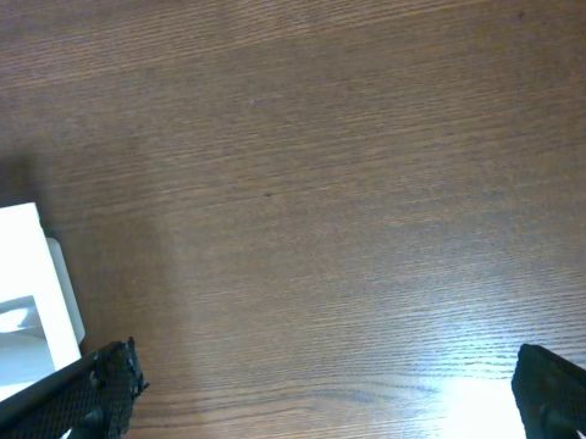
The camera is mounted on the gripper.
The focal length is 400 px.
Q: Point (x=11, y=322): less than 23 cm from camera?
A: No.
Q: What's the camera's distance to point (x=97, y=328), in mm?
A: 328 mm.
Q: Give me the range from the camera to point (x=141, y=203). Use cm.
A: 31.1 cm.
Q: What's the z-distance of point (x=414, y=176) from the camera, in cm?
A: 28.2 cm.
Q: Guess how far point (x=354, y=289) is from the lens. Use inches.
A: 11.7 in.
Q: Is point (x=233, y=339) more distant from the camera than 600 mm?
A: No.
